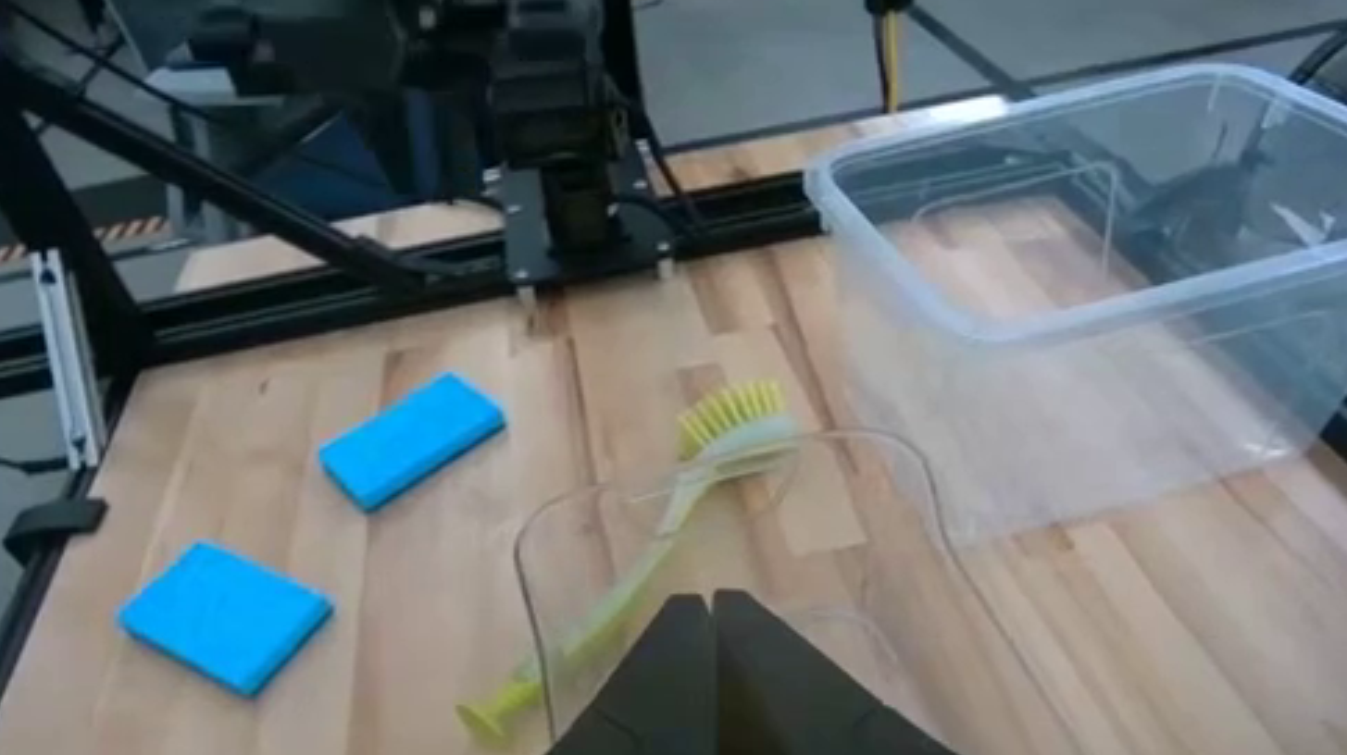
To slide the blue sponge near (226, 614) away from the centre of the photo, which side of it should I push, left or right?
a) right
b) left
-> a) right
Which side, left or right, should the arm veer to avoid clipping the blue sponge?
a) right
b) left
-> a) right
